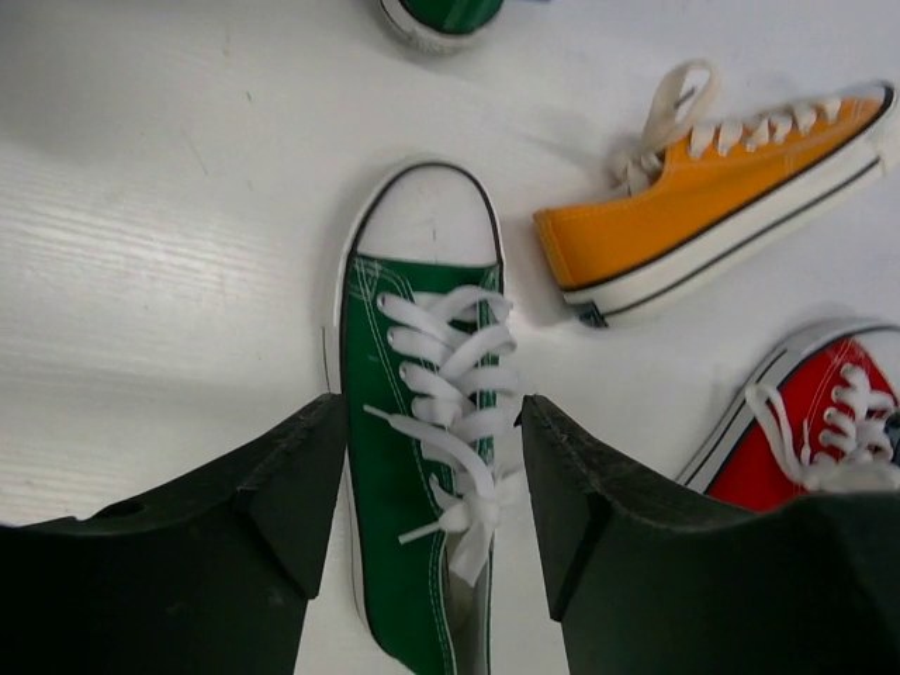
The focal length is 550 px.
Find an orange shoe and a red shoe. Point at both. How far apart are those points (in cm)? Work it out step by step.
Orange shoe: pixel (713, 190), depth ≈ 28.4 cm
Red shoe: pixel (813, 422), depth ≈ 34.2 cm
Gap across the image ≈ 15.8 cm
Depth gap = 34.2 - 28.4 = 5.8 cm
Straight-line distance = √(gap across the image² + depth gap²) = √(15.8² + 5.8²) = 16.8 cm
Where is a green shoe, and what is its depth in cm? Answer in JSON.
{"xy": [432, 24], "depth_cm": 26.3}
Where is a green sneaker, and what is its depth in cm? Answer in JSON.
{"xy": [416, 336], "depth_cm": 24.6}
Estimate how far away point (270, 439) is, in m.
0.109
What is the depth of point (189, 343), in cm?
26.4
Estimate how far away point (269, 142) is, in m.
0.273
